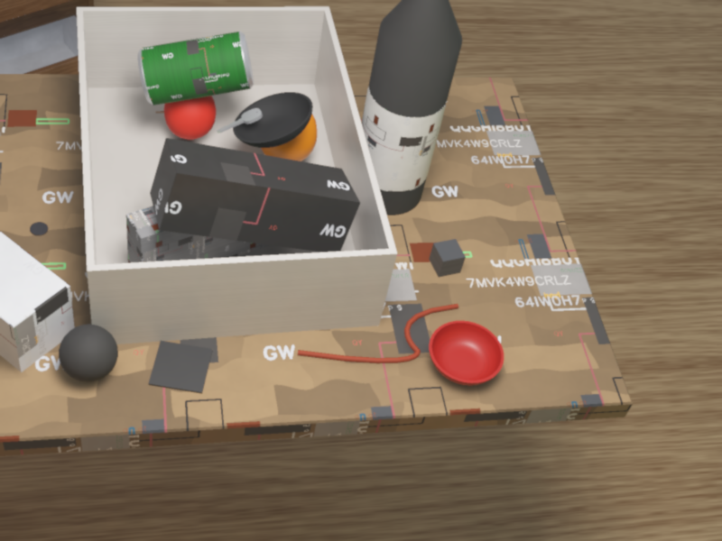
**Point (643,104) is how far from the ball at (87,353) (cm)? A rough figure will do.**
Approx. 193 cm.

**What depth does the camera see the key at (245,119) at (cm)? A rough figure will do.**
Approx. 120 cm.

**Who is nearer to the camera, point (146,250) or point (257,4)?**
Point (146,250).

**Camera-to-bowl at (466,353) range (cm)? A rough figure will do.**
Approx. 114 cm.

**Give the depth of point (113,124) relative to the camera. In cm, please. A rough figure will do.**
Approx. 128 cm.

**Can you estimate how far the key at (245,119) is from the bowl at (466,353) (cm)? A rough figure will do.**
Approx. 36 cm.

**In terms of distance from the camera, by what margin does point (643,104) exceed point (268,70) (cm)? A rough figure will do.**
Approx. 126 cm.

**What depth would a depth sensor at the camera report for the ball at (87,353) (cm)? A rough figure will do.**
Approx. 101 cm.

